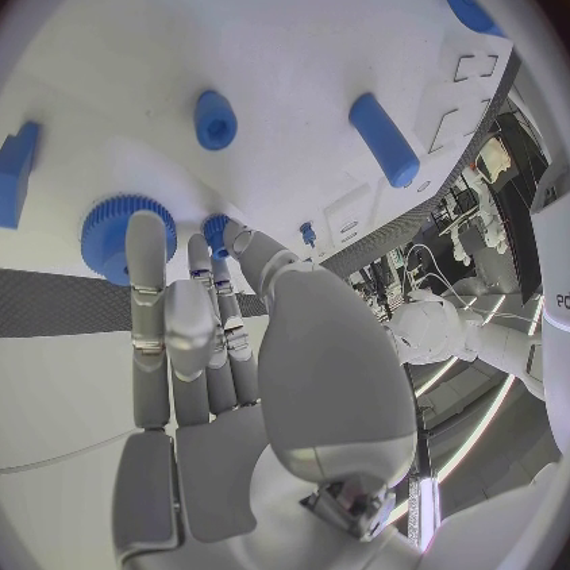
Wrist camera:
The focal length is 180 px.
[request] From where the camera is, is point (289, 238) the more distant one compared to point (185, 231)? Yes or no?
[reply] yes
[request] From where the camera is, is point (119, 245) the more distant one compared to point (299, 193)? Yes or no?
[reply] no
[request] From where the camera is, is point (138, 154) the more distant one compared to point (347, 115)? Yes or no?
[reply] no
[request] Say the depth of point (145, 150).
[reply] 0.059 m
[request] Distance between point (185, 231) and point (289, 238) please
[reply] 0.115 m
